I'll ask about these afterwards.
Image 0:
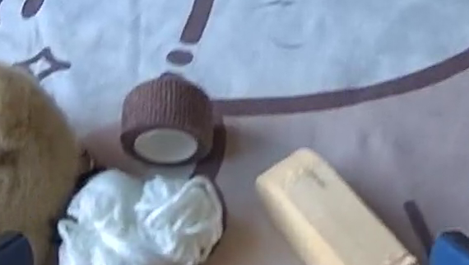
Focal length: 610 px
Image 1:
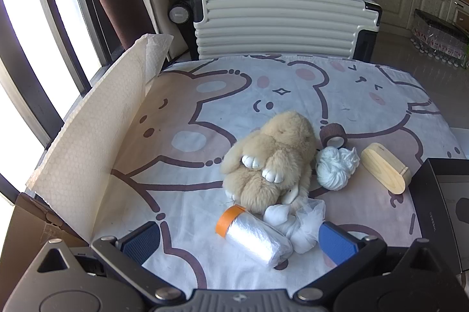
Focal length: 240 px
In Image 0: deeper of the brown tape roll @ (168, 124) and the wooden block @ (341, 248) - The brown tape roll
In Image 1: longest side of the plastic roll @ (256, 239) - 9.4 centimetres
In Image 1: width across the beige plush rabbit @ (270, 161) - 12.0 centimetres
